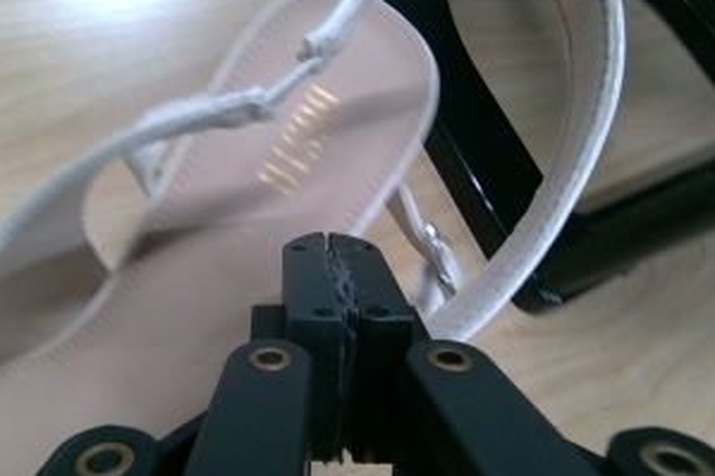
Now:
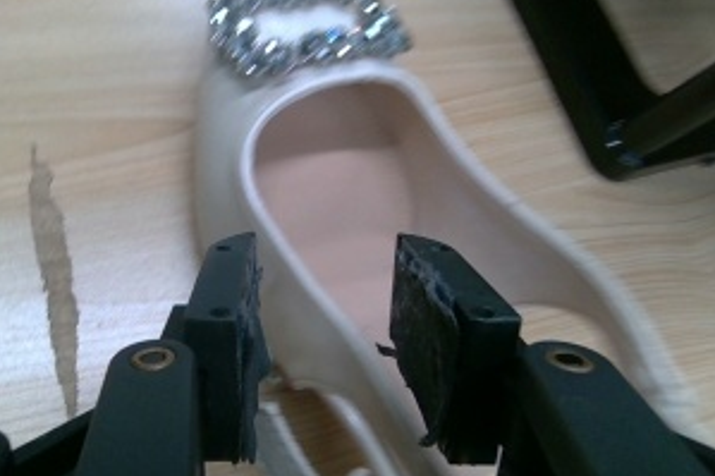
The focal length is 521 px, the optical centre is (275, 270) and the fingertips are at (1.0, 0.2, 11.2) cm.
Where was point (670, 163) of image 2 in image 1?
[592, 286]
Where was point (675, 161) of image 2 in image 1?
[596, 282]
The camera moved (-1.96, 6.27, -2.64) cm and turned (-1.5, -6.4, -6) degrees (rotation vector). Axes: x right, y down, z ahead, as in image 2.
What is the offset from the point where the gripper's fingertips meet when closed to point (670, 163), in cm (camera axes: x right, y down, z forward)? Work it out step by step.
Same point in image 1: (592, 286)
Lens distortion: small
Corrected for the turn = (592, 286) rotated by (1.5, 6.4, 6) degrees = (674, 312)
Disparity in y = 312 - 163 = 149 px
Pixels from centre = 312 - 270 = 42 px
Depth = (focal length * move down - pixels from centre * move ahead) / disparity = (521 * 6.27 - 42 * (-2.64)) / 149 = (3266.67 - (-110.88)) / 149 = 3377.55 / 149 = 22.7 cm
Right of the camera ~ 17.4 cm
Down from the camera ~ -4.7 cm
Offset = (right, down, depth) - fingertips = (17.4, -4.7, 22.7) - (1.0, 0.2, 11.2) = (16.4, -4.9, 11.5) cm
Between the fingers? no
